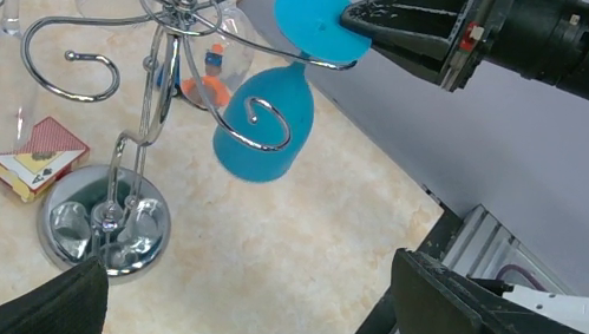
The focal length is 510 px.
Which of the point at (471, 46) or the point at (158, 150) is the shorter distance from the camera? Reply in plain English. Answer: That's the point at (471, 46).
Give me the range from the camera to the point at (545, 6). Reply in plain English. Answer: 34.4 centimeters from the camera.
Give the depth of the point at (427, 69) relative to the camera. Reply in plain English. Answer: I'd say 37.6 centimeters.
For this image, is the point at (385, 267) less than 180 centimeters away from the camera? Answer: Yes
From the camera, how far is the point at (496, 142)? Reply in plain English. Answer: The depth is 81.1 centimeters.
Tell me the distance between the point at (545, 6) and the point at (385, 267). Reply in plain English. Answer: Roughly 45.3 centimeters.
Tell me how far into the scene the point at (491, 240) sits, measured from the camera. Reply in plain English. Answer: About 85.0 centimeters.
